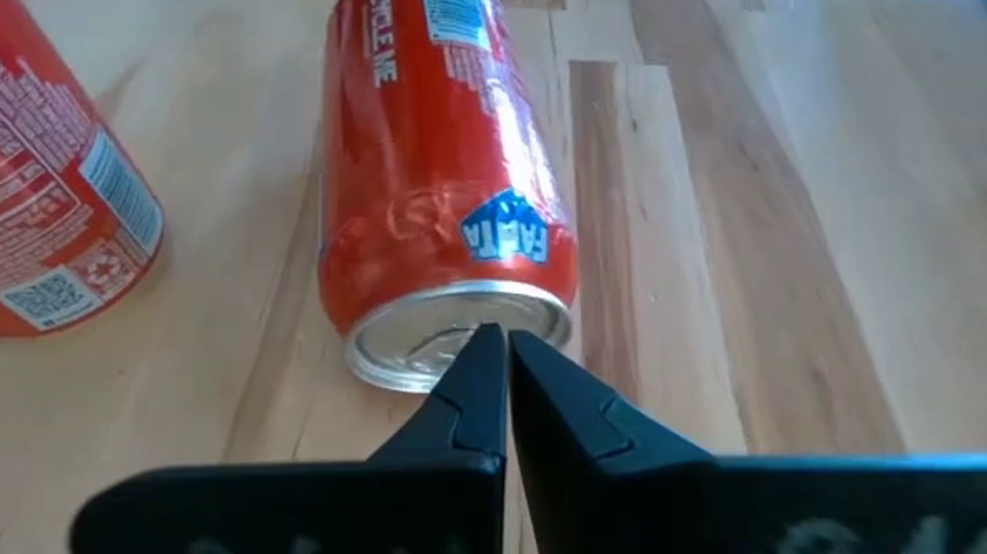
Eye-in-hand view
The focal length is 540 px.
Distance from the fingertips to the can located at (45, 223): 12.0 centimeters.
